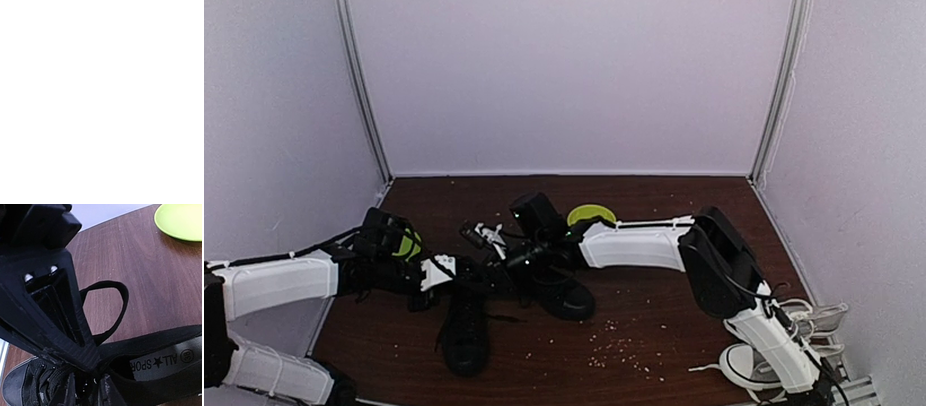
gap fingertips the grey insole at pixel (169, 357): 9 centimetres
